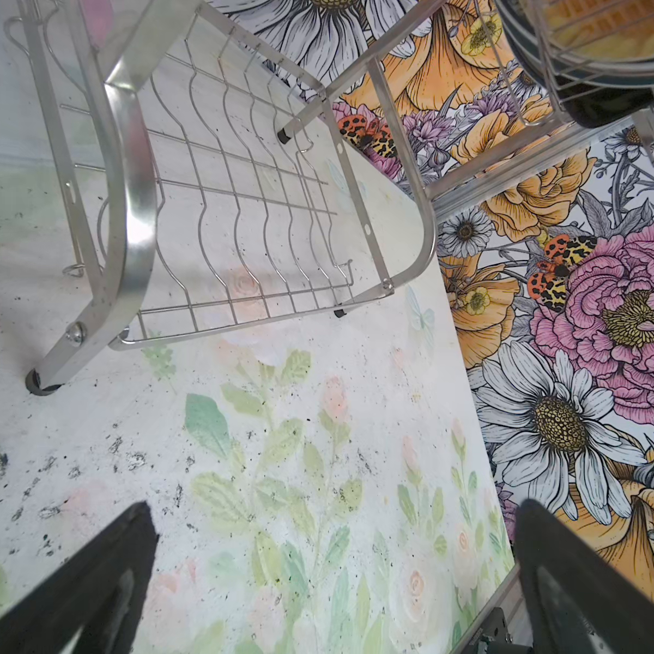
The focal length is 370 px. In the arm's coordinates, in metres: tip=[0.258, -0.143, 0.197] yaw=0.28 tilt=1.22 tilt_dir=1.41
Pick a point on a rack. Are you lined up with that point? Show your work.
Rack: pixel (213, 207)
Where the gripper would land if it went straight down: (69, 545)
Gap right in the image ≈ 0.034 m
Gap up in the image ≈ 0.262 m
Image right, in the arm's axes = (cos(yaw), sin(yaw)) = (cos(0.28), sin(0.28)) = (0.961, 0.276)
Image up, in the arm's axes = (-sin(yaw), cos(yaw)) = (-0.276, 0.961)
Move = gap right × image right + gap up × image up = 0.034 × (0.961, 0.276) + 0.262 × (-0.276, 0.961) = (-0.040, 0.261) m
Goal = tip + move = (0.258, -0.143) + (-0.040, 0.261) = (0.218, 0.118) m
Distance to move = √((-0.040)² + 0.261²) = 0.264 m
Lined up (within 0.02 m)? 0.264 ≥ 0.02, so no
